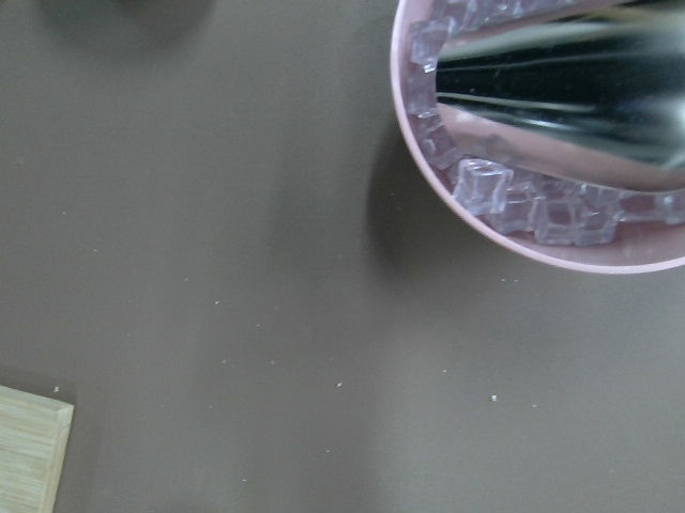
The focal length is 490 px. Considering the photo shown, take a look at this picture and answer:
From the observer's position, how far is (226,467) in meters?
0.328

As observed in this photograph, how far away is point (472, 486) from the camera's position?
315 millimetres

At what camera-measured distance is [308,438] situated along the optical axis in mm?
324

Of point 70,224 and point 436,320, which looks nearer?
point 436,320

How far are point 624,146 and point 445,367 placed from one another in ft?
0.546

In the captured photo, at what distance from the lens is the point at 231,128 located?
338 millimetres

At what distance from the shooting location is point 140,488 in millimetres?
331

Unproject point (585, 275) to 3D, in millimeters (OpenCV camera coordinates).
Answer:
(155, 13, 316)

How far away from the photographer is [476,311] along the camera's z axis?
0.319 m

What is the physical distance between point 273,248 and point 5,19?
25.9 centimetres

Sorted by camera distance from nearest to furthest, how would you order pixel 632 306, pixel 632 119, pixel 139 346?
pixel 632 119 → pixel 632 306 → pixel 139 346

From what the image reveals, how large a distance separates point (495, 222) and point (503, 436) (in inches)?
5.60

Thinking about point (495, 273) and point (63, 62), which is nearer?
point (495, 273)

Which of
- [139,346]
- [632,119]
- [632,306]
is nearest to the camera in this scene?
[632,119]

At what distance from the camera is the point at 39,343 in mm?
342

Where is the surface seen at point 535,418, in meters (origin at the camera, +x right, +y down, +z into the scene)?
(0.121, 0.104, 0.313)

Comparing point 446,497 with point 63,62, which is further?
point 63,62

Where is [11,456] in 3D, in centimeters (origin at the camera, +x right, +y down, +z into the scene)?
(-21.8, 13.2, 32.2)

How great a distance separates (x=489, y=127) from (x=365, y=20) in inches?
5.56

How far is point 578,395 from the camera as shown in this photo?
312 mm

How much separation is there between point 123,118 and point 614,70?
0.301m

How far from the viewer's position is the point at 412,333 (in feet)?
1.056

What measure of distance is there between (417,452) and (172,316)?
7.28 inches
